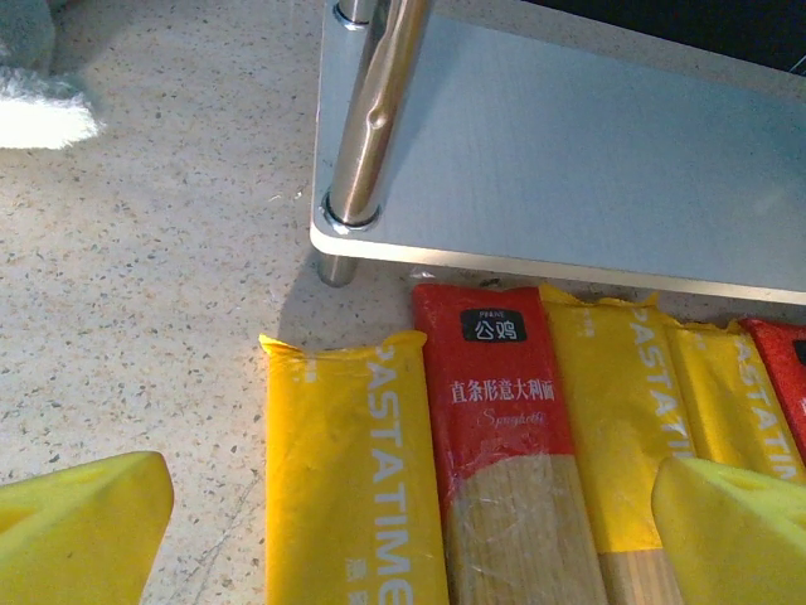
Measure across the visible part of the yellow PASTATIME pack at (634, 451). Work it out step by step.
Actual span ≈ 14.5 cm
Edge pixels: (602, 300), (655, 547)
Apparent span = √((655 - 602)² + (547 - 300)²) = 253 px
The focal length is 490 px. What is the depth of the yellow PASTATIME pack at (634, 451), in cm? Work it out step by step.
Distance from the camera = focal length × actual span / apparent span = 490 × 14.5 / 253 = 28.1 cm
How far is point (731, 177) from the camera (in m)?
0.351
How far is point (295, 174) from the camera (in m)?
0.333
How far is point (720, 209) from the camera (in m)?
0.331
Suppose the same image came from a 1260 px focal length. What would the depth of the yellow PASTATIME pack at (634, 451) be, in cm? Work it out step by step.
Distance from the camera = focal length × actual span / apparent span = 1260 × 14.5 / 253 = 72.2 cm
